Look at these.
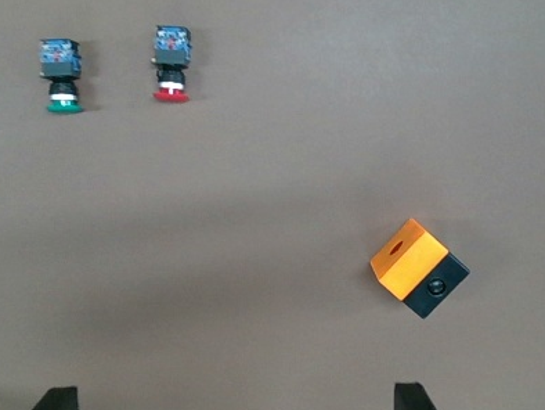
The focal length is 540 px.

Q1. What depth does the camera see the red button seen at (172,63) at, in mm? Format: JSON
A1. {"result_mm": 574}

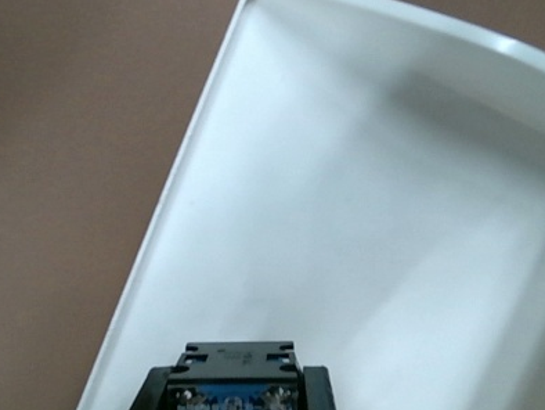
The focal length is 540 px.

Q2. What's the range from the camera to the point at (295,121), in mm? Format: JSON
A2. {"result_mm": 208}

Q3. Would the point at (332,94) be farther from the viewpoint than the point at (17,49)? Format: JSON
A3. {"result": false}

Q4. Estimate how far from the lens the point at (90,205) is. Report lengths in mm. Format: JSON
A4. {"result_mm": 340}

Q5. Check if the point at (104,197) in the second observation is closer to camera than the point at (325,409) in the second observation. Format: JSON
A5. {"result": false}

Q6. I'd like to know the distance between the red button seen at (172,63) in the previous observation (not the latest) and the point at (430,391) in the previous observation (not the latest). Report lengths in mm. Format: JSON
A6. {"result_mm": 494}

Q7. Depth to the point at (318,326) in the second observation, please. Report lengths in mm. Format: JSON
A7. {"result_mm": 231}

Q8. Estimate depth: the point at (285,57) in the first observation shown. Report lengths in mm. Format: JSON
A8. {"result_mm": 597}

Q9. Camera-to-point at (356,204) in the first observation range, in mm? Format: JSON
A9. {"result_mm": 621}

